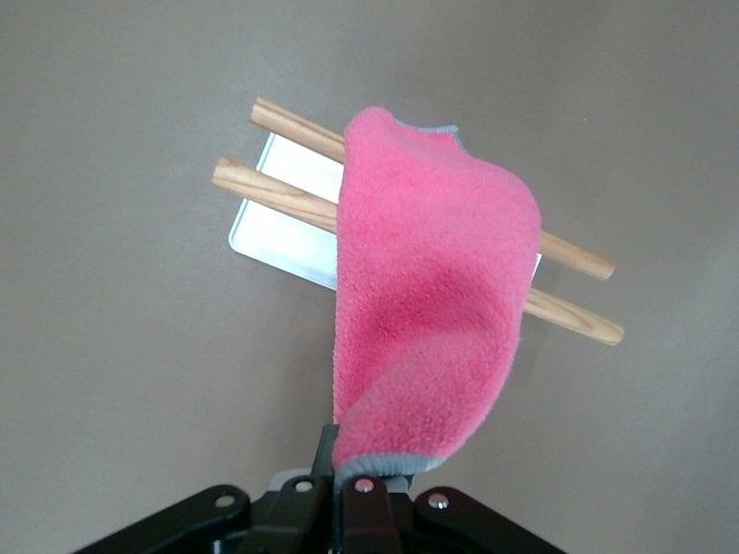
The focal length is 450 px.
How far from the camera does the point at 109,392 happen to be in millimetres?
327

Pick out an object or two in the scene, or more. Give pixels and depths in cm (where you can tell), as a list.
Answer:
- towel (430, 290): 16.4 cm
- rack (303, 186)

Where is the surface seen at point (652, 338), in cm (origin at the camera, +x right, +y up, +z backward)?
(26.0, -5.3, -41.3)

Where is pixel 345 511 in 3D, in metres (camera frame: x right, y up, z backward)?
(-0.006, -0.054, -0.104)

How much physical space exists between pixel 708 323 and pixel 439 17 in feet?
1.226

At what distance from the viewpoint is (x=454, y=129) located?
35.7 cm

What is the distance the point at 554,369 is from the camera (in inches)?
15.55

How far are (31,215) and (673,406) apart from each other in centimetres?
56.2

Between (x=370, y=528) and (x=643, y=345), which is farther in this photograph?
(x=643, y=345)

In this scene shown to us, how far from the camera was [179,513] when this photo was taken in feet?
0.342

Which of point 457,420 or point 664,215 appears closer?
point 457,420

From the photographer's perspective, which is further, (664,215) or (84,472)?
(664,215)

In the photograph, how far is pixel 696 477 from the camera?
1.407 feet

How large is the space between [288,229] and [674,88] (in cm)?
37.2

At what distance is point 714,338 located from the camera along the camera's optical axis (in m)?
0.425

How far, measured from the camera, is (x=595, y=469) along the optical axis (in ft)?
1.336

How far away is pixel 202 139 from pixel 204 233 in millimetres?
70

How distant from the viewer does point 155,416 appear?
334 mm
